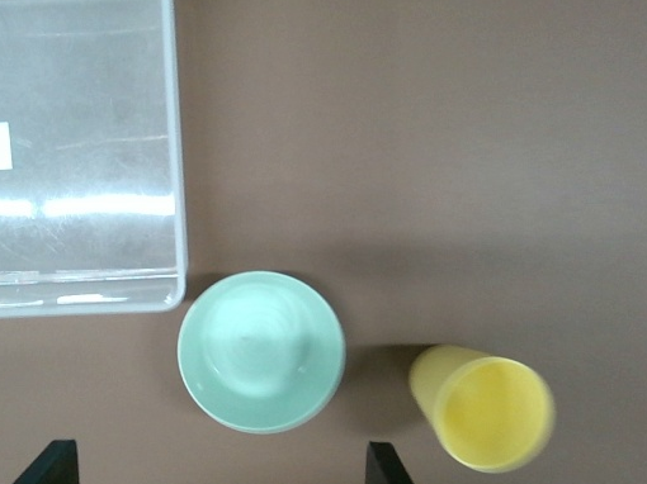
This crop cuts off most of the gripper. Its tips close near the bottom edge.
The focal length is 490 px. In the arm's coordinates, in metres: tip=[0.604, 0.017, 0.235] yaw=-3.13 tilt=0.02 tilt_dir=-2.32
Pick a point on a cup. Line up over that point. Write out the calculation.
Cup: pixel (486, 403)
Spot straight below the gripper: (237, 340)
Gap right in the image ≈ 0.189 m
Gap up in the image ≈ -0.047 m
Image right, in the arm's axes = (cos(yaw), sin(yaw)) = (cos(-3.13), sin(-3.13)) = (-1.000, -0.012)
Image up, in the arm's axes = (-sin(yaw), cos(yaw)) = (0.012, -1.000)
Move = gap right · image right + gap up · image up = 0.189 · (-1.000, -0.012) + (-0.047) · (0.012, -1.000) = (-0.190, 0.045) m
New position = tip + move = (0.604, 0.017) + (-0.190, 0.045) = (0.414, 0.062) m
Distance to move = √((-0.190)² + 0.045²) = 0.195 m
Lined up already (within 0.02 m)? 0.195 ≥ 0.02, so no
